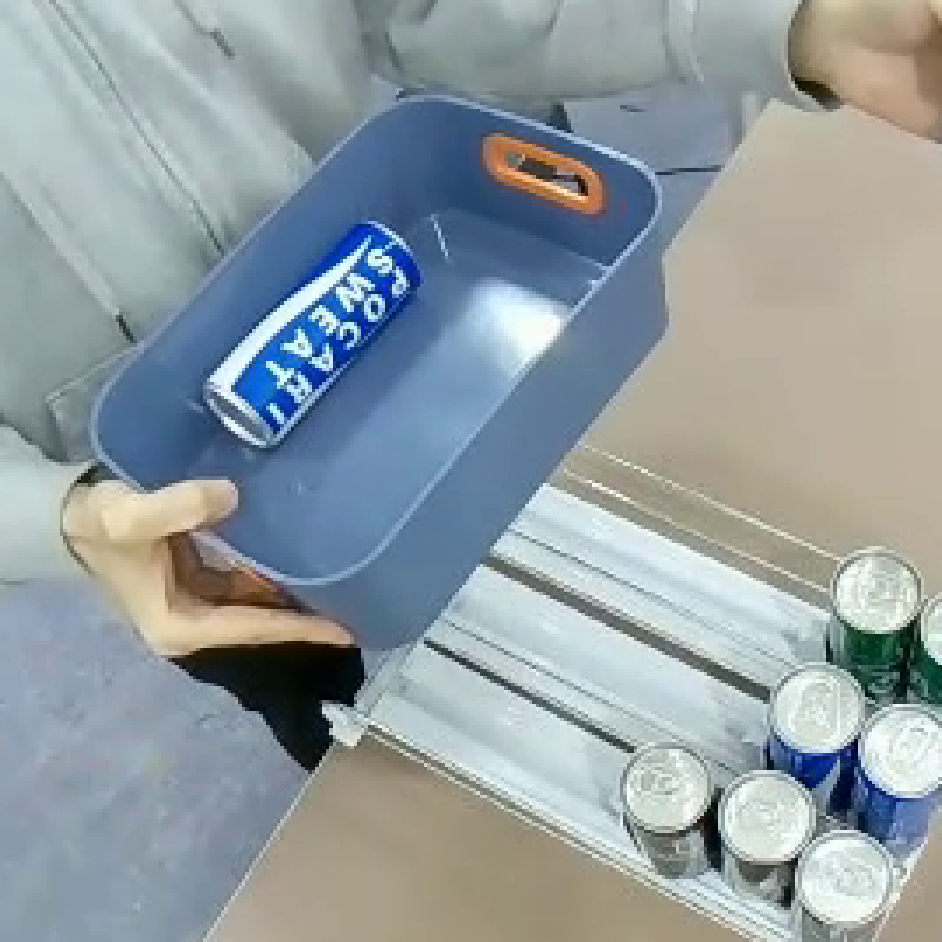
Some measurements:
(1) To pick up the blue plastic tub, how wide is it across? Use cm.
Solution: 28.5 cm
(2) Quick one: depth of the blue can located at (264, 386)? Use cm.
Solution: 63.5 cm
